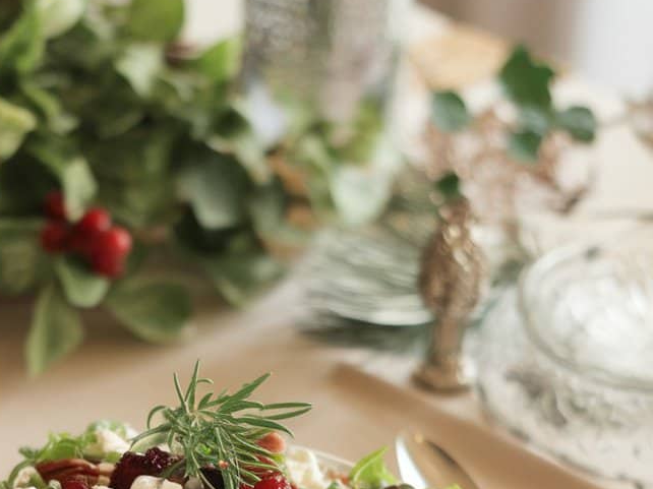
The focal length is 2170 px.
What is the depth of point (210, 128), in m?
1.09
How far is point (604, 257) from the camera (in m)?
1.04
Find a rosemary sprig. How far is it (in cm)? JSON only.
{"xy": [219, 431], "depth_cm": 75.6}
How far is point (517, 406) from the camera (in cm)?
98.7
